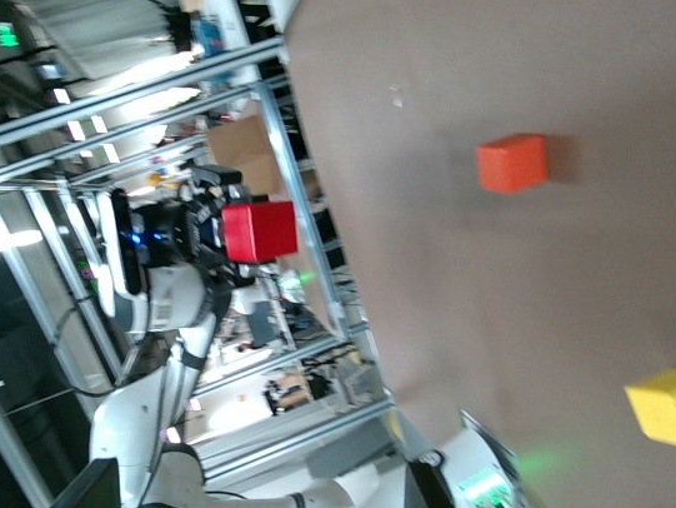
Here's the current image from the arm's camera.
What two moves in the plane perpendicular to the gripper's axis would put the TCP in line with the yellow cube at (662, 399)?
It's 32.8 centimetres right and 6.0 centimetres down in the gripper's frame.

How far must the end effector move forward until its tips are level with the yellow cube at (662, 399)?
Approximately 24.2 centimetres.

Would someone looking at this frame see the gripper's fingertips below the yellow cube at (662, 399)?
Yes.

